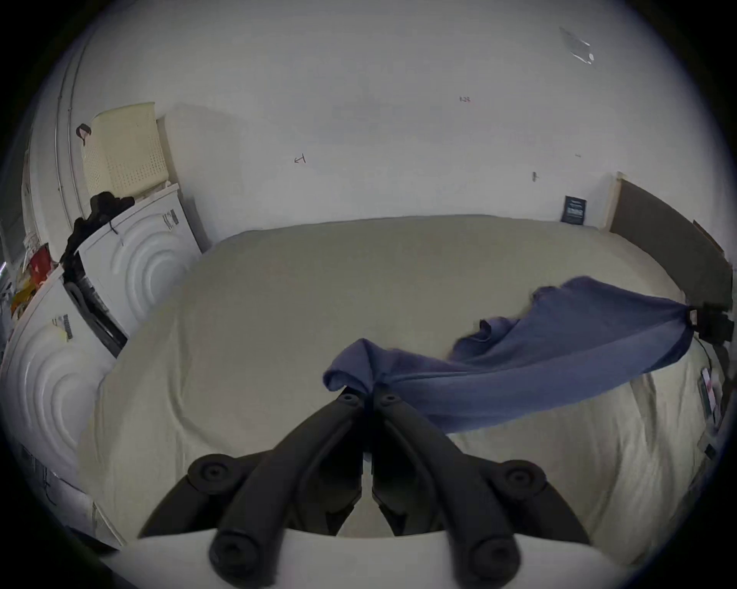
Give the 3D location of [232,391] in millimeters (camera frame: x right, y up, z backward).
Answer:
(-211, -148, -272)

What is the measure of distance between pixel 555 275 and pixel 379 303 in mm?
445

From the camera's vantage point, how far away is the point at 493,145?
2.033ft

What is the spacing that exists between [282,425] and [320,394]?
67 mm

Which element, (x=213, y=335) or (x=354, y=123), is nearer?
(x=213, y=335)

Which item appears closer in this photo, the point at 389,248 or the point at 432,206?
the point at 389,248

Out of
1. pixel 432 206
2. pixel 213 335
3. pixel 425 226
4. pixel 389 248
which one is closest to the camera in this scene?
pixel 213 335

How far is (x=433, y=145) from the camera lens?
0.658 m

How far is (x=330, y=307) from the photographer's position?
1.328 feet

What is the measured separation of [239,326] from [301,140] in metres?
0.711

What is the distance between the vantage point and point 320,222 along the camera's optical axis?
893 mm

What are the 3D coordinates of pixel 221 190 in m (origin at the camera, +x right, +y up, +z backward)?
(-0.689, 0.492, -0.786)

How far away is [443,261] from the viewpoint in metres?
0.497

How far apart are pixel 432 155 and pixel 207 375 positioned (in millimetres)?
925

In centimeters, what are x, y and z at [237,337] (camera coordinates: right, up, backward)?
(-25.1, -8.0, -36.0)

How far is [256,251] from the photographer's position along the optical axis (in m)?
0.668

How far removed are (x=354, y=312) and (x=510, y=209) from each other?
85.3 centimetres

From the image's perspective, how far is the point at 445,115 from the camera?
576 mm

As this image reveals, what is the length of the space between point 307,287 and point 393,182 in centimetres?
56.2

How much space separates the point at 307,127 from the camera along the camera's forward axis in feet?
2.086

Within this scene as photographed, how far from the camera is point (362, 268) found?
1.657ft

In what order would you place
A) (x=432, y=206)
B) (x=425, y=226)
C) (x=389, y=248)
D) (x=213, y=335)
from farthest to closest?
1. (x=432, y=206)
2. (x=425, y=226)
3. (x=389, y=248)
4. (x=213, y=335)

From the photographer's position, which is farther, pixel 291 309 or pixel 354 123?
pixel 354 123
